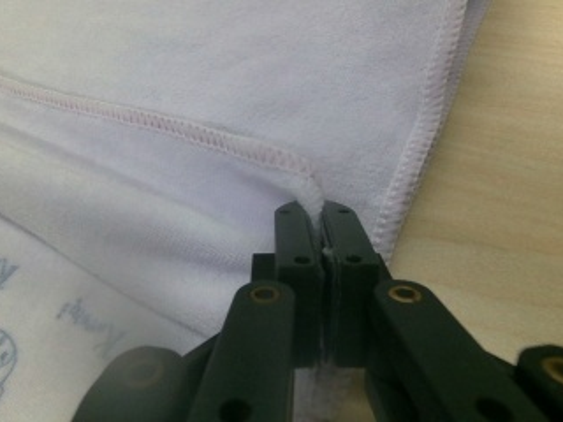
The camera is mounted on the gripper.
[request] Let me know the depth of the fabric @ (308, 189).
A. 14 mm
B. 57 mm
C. 112 mm
D. 29 mm
[reply] C.
[request] Guess how far the surface at (65, 21) is from the lens.
A. 405 mm
B. 188 mm
[reply] B.
[request] The surface at (502, 347) or the surface at (370, 25): which one is nearer the camera?
A. the surface at (370, 25)
B. the surface at (502, 347)
[reply] B.
[request] Is it the surface at (417, 83) or the surface at (71, 403) that's closer to the camera?
A. the surface at (71, 403)
B. the surface at (417, 83)
[reply] A.
